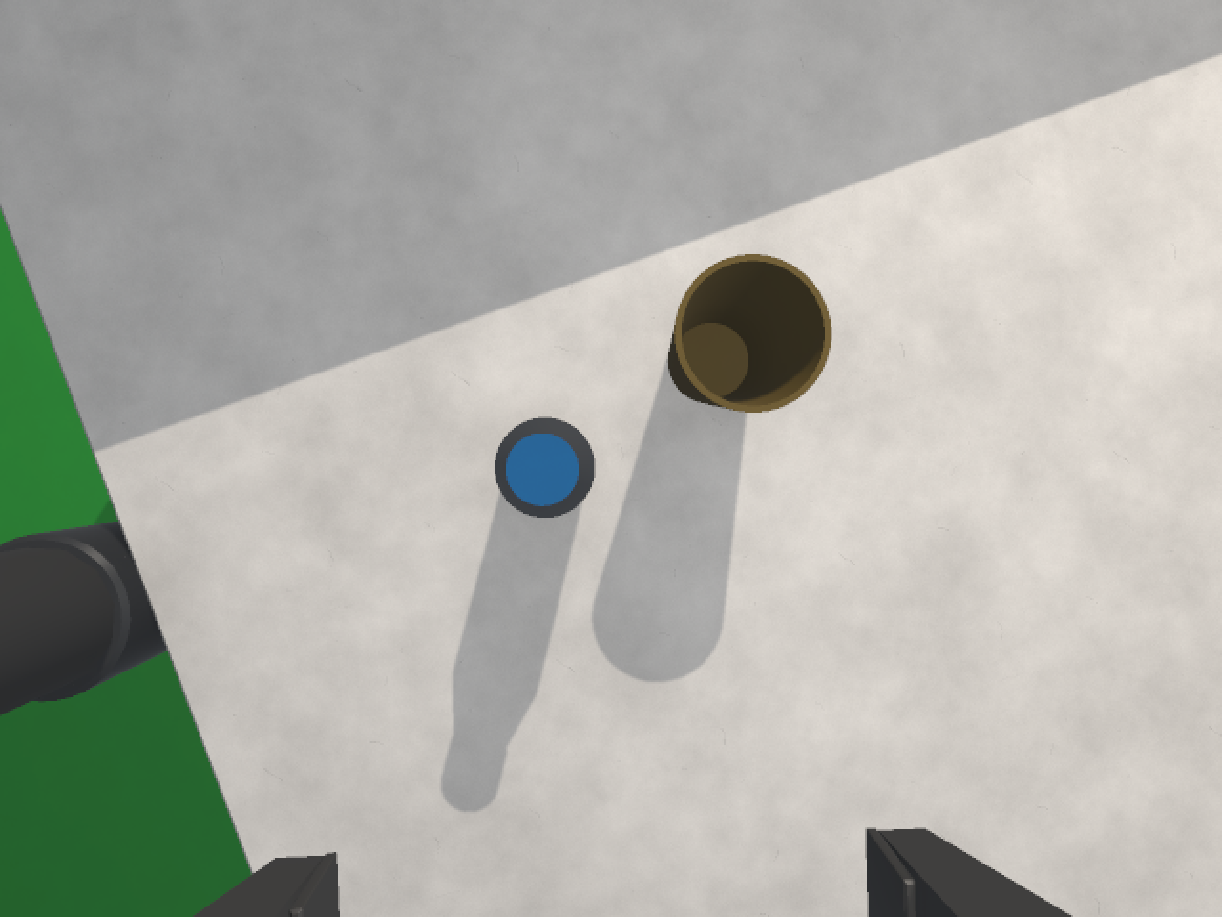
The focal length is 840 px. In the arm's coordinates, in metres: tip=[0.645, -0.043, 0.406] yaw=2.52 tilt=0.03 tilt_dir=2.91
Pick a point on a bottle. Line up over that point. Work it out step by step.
Bottle: pixel (545, 467)
Where the gripper would land: (577, 558)
Gap right in the picture ≈ -0.012 m
Gap up in the picture ≈ 0.055 m
Picture right, in the arm's axes = (cos(yaw), sin(yaw)) = (cos(2.52), sin(2.52)) = (-0.813, 0.582)
Picture up, in the arm's axes = (-sin(yaw), cos(yaw)) = (-0.582, -0.813)
Move = gap right × picture right + gap up × picture up = -0.012 × (-0.813, 0.582) + 0.055 × (-0.582, -0.813) = (-0.022, -0.052) m
New position = tip + move = (0.645, -0.043) + (-0.022, -0.052) = (0.623, -0.095) m
Length of the move = √((-0.022)² + (-0.052)²) = 0.056 m
Already lined up (within 0.02 m)? 0.056 ≥ 0.02, so no
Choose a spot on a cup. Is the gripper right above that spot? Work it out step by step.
Cup: pixel (749, 335)
Where the gripper would land: (577, 558)
Gap right in the picture ≈ 0.099 m
Gap up in the picture ≈ 0.123 m
Picture right, in the arm's axes = (cos(yaw), sin(yaw)) = (cos(2.52), sin(2.52)) = (-0.813, 0.582)
Picture up, in the arm's axes = (-sin(yaw), cos(yaw)) = (-0.582, -0.813)
Move = gap right × picture right + gap up × picture up = 0.099 × (-0.813, 0.582) + 0.123 × (-0.582, -0.813) = (-0.152, -0.042) m
New position = tip + move = (0.645, -0.043) + (-0.152, -0.042) = (0.493, -0.085) m
Length of the move = √((-0.152)² + (-0.042)²) = 0.158 m
Lined up (within 0.02 m)? 0.158 ≥ 0.02, so no
